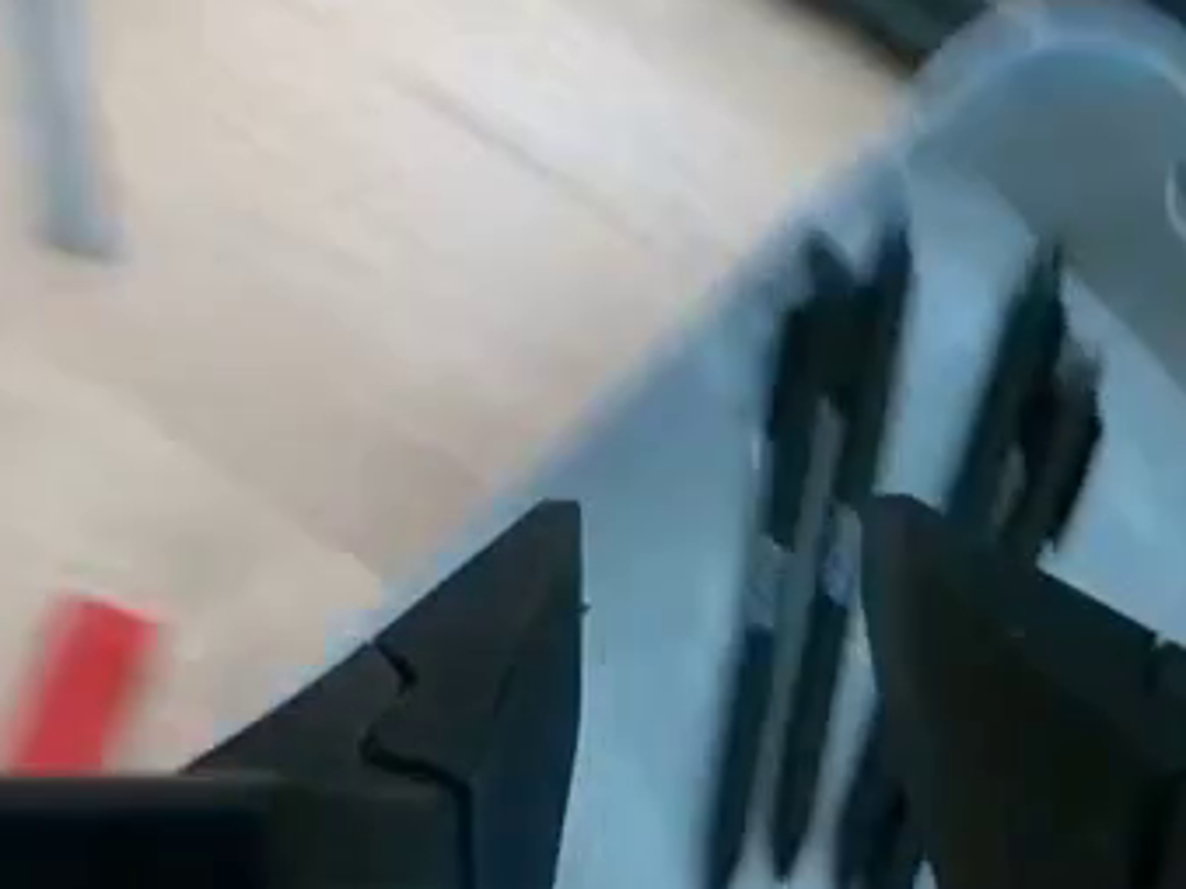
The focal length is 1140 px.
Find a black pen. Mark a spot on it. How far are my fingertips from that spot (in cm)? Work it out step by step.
Where the fingertips would meet: at (720, 543), depth ~ 10.9 cm
Black pen: at (879, 306), depth ~ 24.8 cm
Forward = object depth - fingertip depth = 24.8 - 10.9 = 13.9 cm
Right of the fingertips ~ 4.9 cm
Down from the fingertips ~ -2.8 cm
Total distance = sqrt(forward**2 + right**2 + down**2) = sqrt(13.9**2 + 4.9**2 + (-2.8)**2) = 15.0 cm
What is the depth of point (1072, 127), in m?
0.196
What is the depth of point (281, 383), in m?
0.255
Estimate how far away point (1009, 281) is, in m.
0.250
